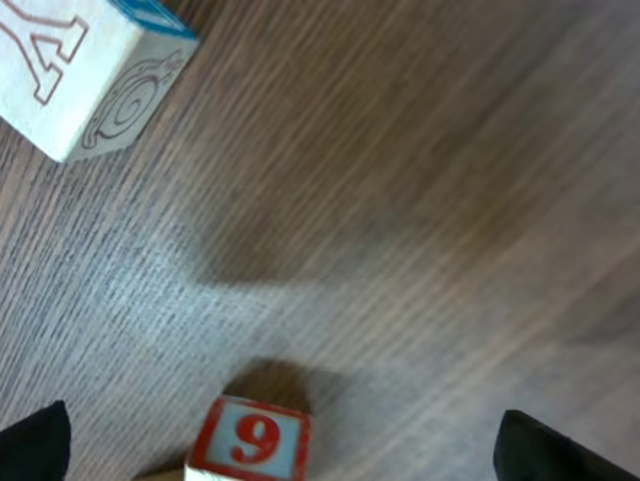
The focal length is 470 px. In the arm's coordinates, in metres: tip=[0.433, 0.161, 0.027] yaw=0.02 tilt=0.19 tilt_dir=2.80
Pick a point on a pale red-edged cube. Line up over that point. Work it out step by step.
Pale red-edged cube: pixel (246, 462)
Where the gripper would land: (305, 340)
Error right in the picture ≈ -0.011 m
Error up in the picture ≈ -0.023 m
Picture right, in the arm's axes = (cos(yaw), sin(yaw)) = (cos(0.02), sin(0.02)) = (1.000, 0.020)
Picture up, in the arm's axes = (-sin(yaw), cos(yaw)) = (-0.020, 1.000)
Move = error right · picture right + error up · picture up = -0.011 · (1.000, 0.020) + (-0.023) · (-0.020, 1.000) = (-0.011, -0.023) m
Goal = tip + move = (0.433, 0.161) + (-0.011, -0.023) = (0.422, 0.138) m
Length of the move = √((-0.011)² + (-0.023)²) = 0.025 m
Lined up before moving (within 0.02 m)? 0.025 ≥ 0.02, so no
